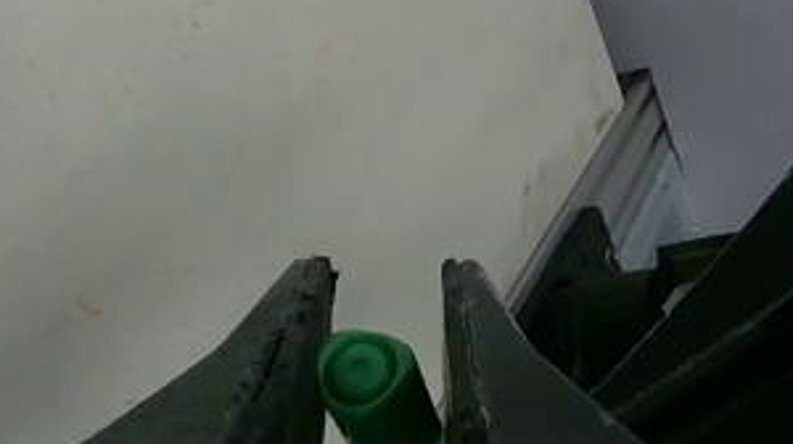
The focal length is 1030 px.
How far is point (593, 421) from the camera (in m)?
0.089
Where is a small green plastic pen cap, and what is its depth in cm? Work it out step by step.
Pixel: (379, 405)
Edge pixels: (345, 432), (426, 392)
Apparent span = √((426 − 345)² + (432 − 392)²) = 90 px
Real span ≈ 1.2 cm
Distance from the camera = focal length × real span ÷ apparent span = 1030 × 1.2 ÷ 90 = 13.7 cm
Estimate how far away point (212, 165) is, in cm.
38.1
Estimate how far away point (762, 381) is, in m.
0.183
